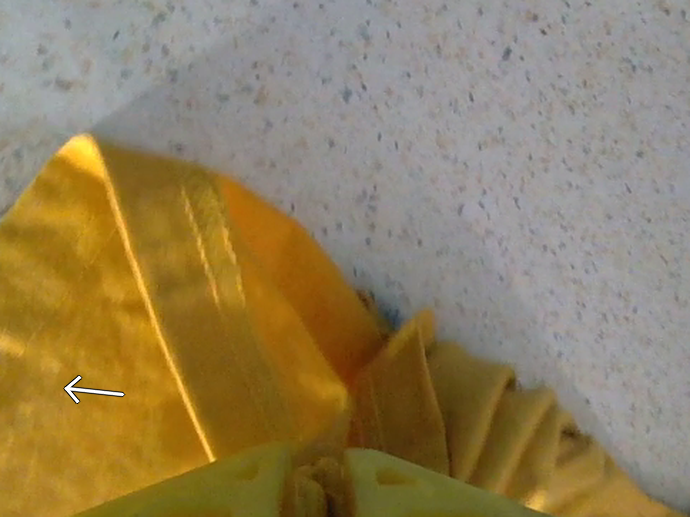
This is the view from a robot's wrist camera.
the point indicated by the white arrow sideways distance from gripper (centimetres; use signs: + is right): -6.2
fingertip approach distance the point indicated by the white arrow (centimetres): 4.0
